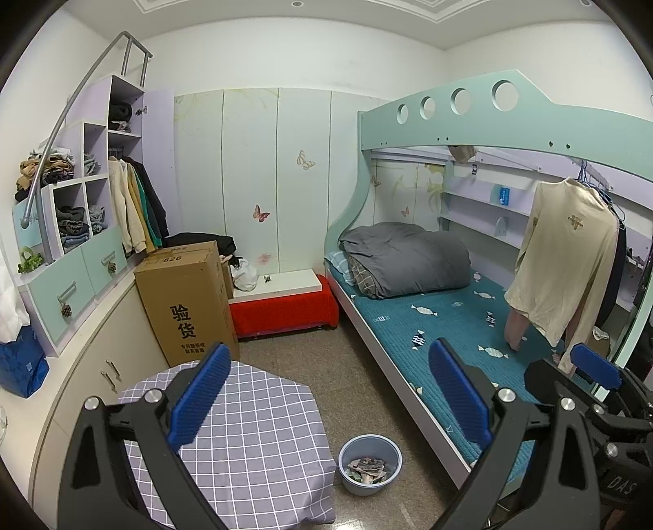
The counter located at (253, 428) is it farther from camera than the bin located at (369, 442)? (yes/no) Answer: no
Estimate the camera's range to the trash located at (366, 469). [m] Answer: 0.83
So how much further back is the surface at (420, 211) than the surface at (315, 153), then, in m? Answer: 0.42
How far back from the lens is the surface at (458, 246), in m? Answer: 1.62
